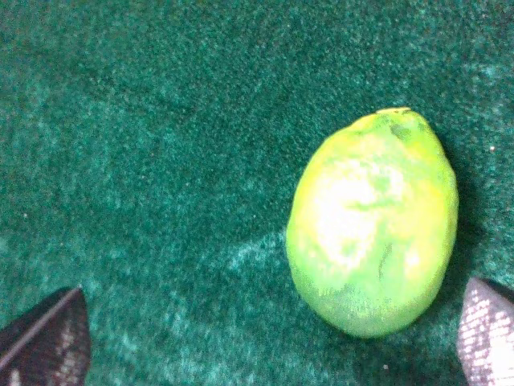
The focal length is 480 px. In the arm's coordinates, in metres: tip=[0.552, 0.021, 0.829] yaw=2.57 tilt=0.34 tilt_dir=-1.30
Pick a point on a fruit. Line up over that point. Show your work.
Fruit: pixel (372, 224)
Spot straight below the gripper: (303, 262)
Gap right in the image ≈ 0.022 m
Gap up in the image ≈ 0.015 m
Image right, in the arm's axes = (cos(yaw), sin(yaw)) = (cos(2.57), sin(2.57)) = (-0.841, 0.541)
Image up, in the arm's axes = (-sin(yaw), cos(yaw)) = (-0.541, -0.841)
Move = gap right × image right + gap up × image up = 0.022 × (-0.841, 0.541) + 0.015 × (-0.541, -0.841) = (-0.027, -0.001) m
Goal = tip + move = (0.552, 0.021) + (-0.027, -0.001) = (0.525, 0.020) m
Length of the move = √((-0.027)² + (-0.001)²) = 0.027 m
Lined up before the move (within 0.02 m)? 0.027 ≥ 0.02, so no
